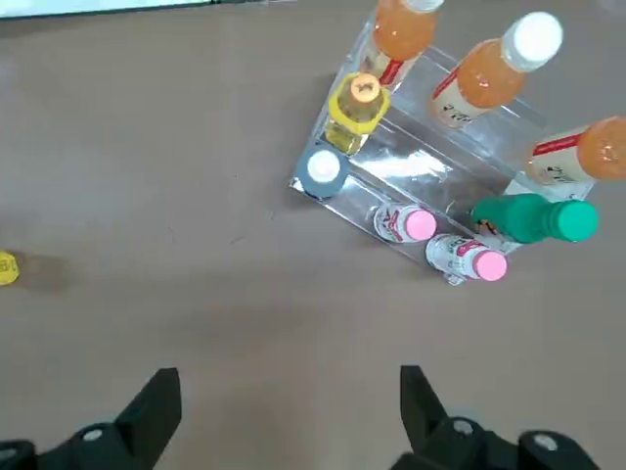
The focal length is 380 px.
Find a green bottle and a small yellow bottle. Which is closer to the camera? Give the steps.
Green bottle: at (518, 217), depth ≈ 46.6 cm
Small yellow bottle: at (359, 102), depth ≈ 37.4 cm
Comparison: 37.4 < 46.6
Closer to the camera: small yellow bottle
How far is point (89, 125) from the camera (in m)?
0.68
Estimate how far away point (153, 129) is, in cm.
67.5
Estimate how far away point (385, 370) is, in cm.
70.7
